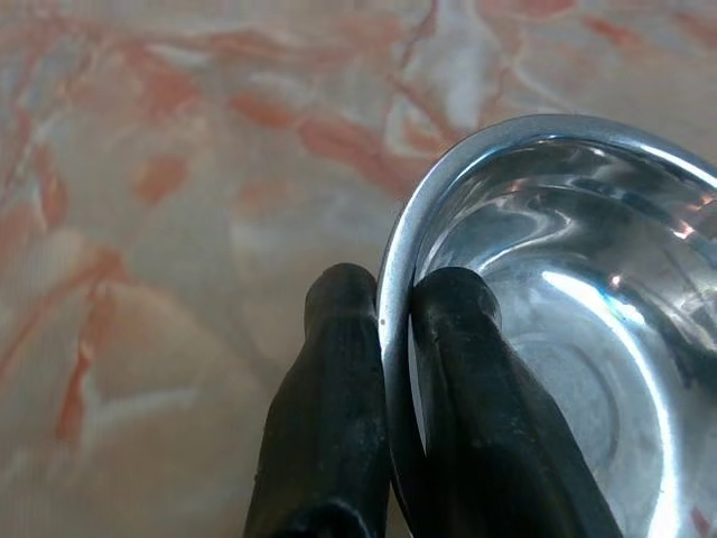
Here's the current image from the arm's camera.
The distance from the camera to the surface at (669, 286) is 5.6 in.
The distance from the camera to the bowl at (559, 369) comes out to 5.4 in.
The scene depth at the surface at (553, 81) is 9.9 in.
